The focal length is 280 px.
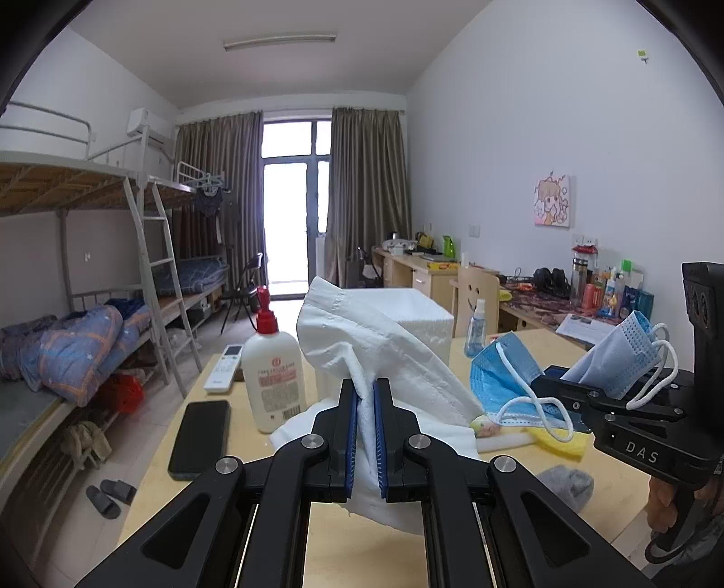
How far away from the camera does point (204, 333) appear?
255.3cm

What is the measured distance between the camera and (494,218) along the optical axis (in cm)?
183.0

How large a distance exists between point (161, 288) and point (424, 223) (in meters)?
3.10

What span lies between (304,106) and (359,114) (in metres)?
0.78

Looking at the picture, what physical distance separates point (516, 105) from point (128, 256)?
380.9 cm

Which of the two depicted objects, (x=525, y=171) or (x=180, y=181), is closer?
(x=525, y=171)

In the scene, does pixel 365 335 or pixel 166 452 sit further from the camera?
pixel 166 452

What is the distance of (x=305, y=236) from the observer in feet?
12.06

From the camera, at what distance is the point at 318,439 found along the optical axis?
77 mm

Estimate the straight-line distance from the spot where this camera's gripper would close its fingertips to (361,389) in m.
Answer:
0.02

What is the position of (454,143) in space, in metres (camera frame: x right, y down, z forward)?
(0.864, -1.644, 2.197)

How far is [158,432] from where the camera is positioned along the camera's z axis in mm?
1139

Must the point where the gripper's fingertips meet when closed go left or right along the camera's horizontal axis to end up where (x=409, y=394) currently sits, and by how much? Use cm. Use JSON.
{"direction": "right", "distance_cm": 2.2}

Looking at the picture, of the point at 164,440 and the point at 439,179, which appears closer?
the point at 164,440

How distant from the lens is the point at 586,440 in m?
0.27

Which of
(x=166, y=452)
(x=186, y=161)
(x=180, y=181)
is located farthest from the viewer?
(x=186, y=161)

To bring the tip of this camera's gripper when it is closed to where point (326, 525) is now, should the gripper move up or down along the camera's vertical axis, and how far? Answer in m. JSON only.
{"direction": "down", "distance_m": 0.174}

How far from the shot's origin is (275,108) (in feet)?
9.53

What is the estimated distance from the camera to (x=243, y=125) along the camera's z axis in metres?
2.87

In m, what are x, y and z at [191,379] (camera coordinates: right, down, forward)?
(-1.270, 0.470, 1.720)

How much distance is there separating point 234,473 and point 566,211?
5.479 feet

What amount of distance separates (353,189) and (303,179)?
71.5cm

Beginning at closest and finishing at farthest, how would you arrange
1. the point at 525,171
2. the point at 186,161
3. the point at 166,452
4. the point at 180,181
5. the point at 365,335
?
the point at 365,335
the point at 166,452
the point at 525,171
the point at 180,181
the point at 186,161

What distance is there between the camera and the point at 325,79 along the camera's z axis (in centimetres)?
264.3

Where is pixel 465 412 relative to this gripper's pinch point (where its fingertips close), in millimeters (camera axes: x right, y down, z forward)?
(53, 16, 2)

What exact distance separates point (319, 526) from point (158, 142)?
4.03m

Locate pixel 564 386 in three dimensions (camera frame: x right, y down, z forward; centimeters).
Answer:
(12.6, 4.5, 13.9)
